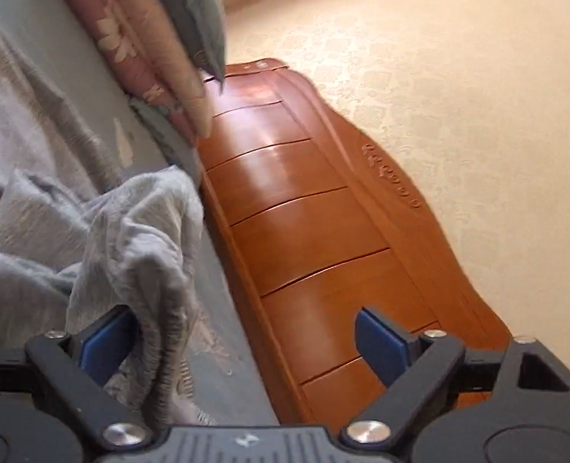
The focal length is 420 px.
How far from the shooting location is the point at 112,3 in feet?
2.558

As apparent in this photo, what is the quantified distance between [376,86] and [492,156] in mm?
603

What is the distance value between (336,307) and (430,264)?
0.306 m

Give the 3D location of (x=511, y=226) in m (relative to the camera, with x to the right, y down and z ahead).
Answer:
(0.746, -0.011, 1.222)

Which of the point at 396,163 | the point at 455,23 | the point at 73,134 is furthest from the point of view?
the point at 455,23

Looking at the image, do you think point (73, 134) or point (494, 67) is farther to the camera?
point (494, 67)

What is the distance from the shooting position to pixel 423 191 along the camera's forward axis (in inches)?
53.79

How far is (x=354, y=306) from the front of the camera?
3.412 ft

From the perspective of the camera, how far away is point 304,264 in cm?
112.7

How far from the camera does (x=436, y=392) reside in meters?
0.079

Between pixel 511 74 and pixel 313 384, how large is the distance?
5.168ft

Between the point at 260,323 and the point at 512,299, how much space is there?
744 mm

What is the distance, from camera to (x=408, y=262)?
44.09 inches

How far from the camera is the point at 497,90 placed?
1.542m

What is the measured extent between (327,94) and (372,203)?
27.80 inches

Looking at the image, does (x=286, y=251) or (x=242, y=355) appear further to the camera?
(x=286, y=251)

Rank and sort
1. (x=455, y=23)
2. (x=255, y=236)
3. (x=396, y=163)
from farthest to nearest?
(x=455, y=23) → (x=396, y=163) → (x=255, y=236)

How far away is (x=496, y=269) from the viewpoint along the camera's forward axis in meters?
1.160

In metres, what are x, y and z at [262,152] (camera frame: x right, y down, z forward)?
(-0.076, -0.272, 1.418)

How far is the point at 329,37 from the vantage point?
198.4 centimetres

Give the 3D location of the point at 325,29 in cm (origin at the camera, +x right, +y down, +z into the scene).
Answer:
(23.8, -108.2, 204.4)

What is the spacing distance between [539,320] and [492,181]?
52.1cm
